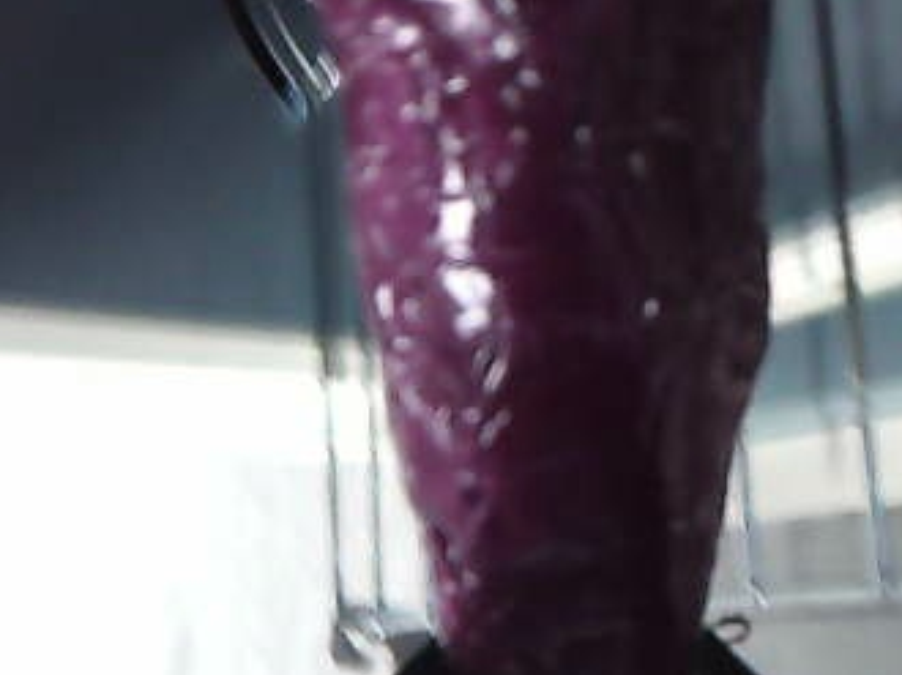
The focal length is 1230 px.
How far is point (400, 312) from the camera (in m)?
0.097
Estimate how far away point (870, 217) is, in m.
0.253
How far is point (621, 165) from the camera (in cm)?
9.0
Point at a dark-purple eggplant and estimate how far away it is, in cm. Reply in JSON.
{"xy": [545, 321], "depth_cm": 9.4}
